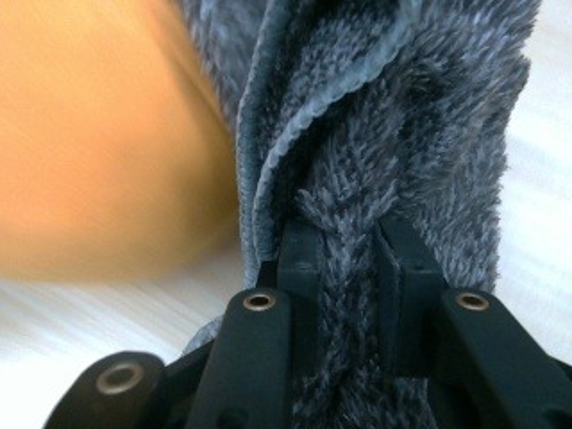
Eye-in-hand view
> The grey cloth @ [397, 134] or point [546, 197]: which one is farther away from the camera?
Point [546, 197], I'd say.
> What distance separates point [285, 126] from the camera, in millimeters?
Depth: 81 mm.
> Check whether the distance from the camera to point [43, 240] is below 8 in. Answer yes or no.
Yes.
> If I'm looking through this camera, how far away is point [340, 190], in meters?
Approximately 0.085 m.
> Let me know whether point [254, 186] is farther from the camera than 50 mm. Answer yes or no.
Yes.
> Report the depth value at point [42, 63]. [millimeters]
Depth: 75 mm.
